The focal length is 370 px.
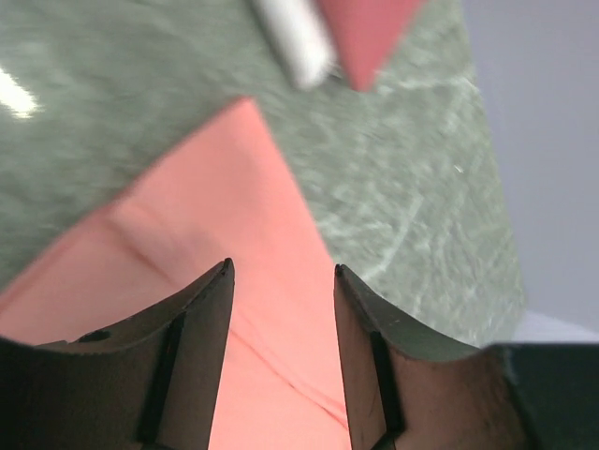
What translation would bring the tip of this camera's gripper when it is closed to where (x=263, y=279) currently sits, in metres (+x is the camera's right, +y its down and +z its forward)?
(-0.022, 0.024, 0.143)

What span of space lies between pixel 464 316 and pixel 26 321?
609 millimetres

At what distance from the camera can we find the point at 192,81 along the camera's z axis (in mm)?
217

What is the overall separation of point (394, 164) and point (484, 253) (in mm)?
333

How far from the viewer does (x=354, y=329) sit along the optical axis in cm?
9.8

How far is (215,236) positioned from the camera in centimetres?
25.2

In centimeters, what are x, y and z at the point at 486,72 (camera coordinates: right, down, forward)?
(23.0, -18.9, 44.3)

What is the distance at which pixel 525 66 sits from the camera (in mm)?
407

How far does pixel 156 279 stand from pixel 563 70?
452 mm

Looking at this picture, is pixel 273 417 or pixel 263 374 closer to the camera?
pixel 263 374

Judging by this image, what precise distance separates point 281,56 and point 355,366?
8.81 inches

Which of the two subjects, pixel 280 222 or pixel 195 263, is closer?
pixel 195 263

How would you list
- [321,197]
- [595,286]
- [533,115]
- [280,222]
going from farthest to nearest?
[595,286] → [533,115] → [321,197] → [280,222]

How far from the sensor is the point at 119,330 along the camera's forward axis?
0.079 m

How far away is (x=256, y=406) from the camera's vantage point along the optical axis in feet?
1.051

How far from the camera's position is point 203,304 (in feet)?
0.336

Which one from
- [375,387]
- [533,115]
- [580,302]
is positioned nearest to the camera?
[375,387]

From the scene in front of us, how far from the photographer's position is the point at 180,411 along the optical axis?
0.280 feet

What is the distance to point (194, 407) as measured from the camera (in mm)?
96

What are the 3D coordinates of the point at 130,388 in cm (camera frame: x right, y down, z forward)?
(-2.8, 2.7, 6.1)

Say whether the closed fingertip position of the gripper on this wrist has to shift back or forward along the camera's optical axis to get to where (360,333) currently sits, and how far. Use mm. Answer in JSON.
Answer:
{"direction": "back", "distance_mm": 62}

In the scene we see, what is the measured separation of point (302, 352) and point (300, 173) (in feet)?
0.552

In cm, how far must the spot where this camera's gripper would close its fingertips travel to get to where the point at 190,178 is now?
11.2

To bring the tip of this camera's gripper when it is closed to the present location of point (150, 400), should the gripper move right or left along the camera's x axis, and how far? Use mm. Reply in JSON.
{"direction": "left", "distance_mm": 22}

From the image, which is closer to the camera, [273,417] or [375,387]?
[375,387]

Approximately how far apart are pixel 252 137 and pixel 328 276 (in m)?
0.158

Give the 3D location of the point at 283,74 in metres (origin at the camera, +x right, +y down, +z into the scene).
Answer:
(-0.011, -0.108, 0.260)
